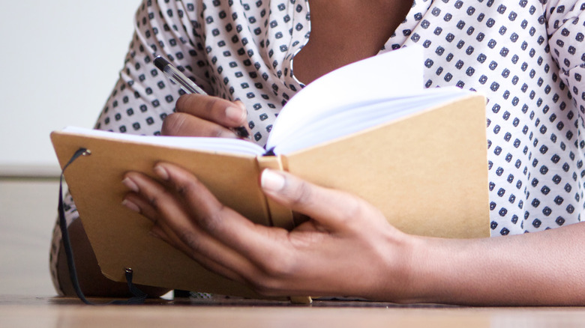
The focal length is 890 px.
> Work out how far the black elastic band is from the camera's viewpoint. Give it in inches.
~21.1 inches
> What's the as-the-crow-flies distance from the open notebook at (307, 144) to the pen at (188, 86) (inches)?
~7.6 inches
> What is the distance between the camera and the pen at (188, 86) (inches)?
~26.6 inches
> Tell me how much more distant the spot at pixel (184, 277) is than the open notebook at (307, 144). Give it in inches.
~4.1 inches
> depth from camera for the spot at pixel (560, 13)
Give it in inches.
~28.1 inches
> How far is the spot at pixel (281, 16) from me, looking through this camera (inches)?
~31.7 inches
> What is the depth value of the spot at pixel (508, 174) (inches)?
~28.6 inches
